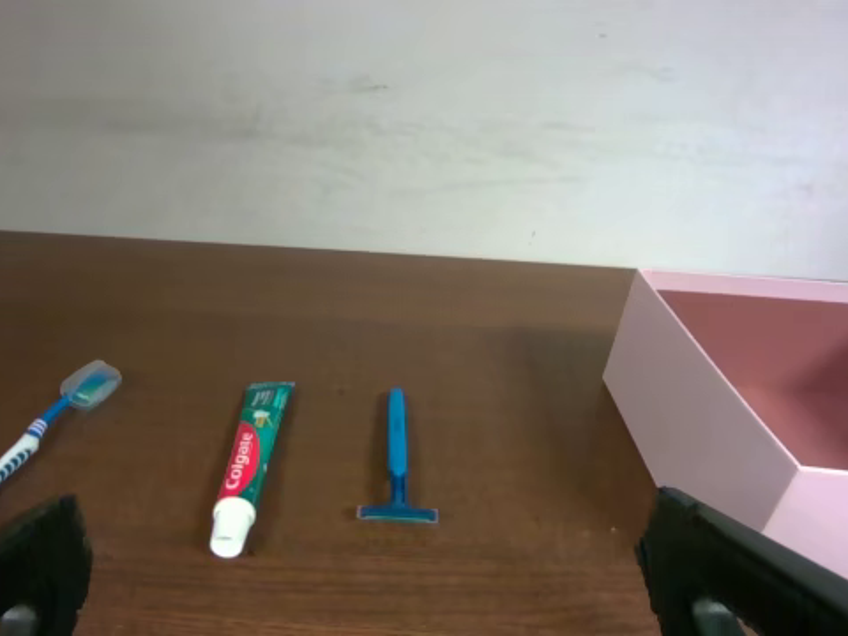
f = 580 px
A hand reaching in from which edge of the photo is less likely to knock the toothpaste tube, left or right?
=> right
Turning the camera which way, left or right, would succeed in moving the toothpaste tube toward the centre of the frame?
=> left
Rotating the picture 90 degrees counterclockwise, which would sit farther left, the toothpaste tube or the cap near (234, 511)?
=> the toothpaste tube
